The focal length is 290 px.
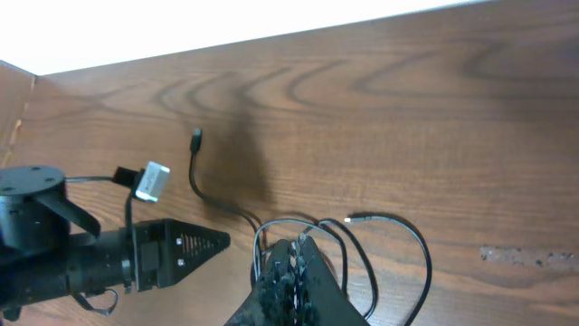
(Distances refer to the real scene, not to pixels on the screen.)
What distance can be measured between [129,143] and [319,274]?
2.001ft

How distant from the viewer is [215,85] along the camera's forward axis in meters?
0.523

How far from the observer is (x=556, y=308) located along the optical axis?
0.273 meters

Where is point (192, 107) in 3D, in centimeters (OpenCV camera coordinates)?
(-17.2, -9.9, 53.4)

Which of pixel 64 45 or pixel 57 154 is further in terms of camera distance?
pixel 57 154

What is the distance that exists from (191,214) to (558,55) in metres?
0.520

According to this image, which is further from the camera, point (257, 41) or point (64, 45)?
point (64, 45)

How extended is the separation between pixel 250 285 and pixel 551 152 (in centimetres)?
38.7

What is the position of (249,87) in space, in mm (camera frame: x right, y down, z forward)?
(-62, -123, 490)

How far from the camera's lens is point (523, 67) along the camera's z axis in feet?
1.083

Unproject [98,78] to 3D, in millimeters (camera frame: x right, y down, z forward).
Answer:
(-446, -196, 688)

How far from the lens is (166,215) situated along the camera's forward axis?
49.9cm

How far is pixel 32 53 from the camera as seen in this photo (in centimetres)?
69.3

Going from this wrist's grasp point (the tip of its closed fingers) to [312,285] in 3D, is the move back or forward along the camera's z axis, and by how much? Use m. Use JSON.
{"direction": "back", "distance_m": 0.029}

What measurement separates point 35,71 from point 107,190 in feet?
1.661

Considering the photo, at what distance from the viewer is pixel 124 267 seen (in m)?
0.282

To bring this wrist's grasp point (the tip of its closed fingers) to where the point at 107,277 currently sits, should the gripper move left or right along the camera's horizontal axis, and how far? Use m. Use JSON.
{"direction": "left", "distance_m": 0.171}

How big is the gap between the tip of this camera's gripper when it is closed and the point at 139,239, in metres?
0.242

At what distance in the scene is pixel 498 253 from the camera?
0.984ft

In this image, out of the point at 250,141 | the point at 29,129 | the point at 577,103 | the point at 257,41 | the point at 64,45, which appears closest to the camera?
the point at 577,103

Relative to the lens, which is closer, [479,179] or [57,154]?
[479,179]

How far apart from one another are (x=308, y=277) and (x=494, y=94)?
0.370 metres

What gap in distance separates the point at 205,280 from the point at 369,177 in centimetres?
28.3

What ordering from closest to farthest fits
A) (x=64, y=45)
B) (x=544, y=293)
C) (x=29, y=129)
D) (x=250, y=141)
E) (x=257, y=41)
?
(x=544, y=293) → (x=250, y=141) → (x=257, y=41) → (x=64, y=45) → (x=29, y=129)

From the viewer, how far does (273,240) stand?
0.407 m

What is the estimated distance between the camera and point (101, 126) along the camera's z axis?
63.9cm

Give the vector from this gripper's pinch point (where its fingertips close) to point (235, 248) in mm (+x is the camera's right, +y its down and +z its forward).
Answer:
(-74, 93, 335)
